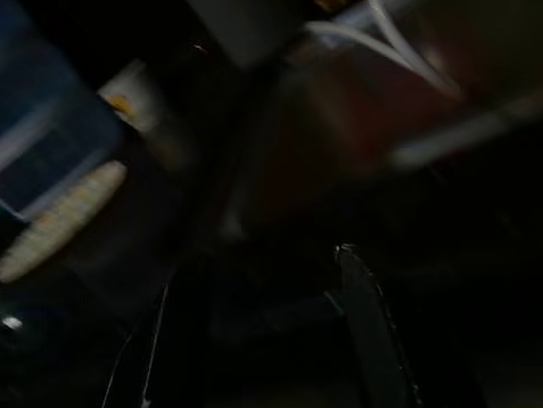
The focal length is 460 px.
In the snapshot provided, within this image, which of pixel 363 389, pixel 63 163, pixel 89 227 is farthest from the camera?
pixel 63 163

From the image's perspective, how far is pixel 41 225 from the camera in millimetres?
600

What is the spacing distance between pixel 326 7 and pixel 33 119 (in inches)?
17.68

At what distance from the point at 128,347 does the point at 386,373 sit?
0.045m

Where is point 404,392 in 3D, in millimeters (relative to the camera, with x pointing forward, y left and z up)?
(73, -20, -29)

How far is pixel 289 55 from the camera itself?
0.587 metres

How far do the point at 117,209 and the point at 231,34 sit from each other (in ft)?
0.869

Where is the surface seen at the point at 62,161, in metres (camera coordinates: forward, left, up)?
(0.678, 0.321, 0.066)

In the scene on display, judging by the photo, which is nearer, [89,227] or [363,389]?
[363,389]

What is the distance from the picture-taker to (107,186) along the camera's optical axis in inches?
21.03

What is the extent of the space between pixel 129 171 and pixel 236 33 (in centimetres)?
23.6

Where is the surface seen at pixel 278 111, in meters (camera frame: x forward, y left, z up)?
(0.529, -0.007, 0.108)

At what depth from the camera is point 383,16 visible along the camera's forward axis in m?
0.385

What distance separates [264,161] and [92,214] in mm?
198

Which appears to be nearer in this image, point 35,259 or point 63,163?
point 35,259

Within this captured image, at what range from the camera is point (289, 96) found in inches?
22.31

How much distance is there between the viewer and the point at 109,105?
2.363 ft

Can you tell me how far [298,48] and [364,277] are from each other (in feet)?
1.749

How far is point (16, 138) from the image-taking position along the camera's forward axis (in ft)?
2.128

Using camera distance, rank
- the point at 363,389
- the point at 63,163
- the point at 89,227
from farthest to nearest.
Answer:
the point at 63,163
the point at 89,227
the point at 363,389

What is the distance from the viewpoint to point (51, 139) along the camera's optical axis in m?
0.669

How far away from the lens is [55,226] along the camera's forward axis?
1.820 ft
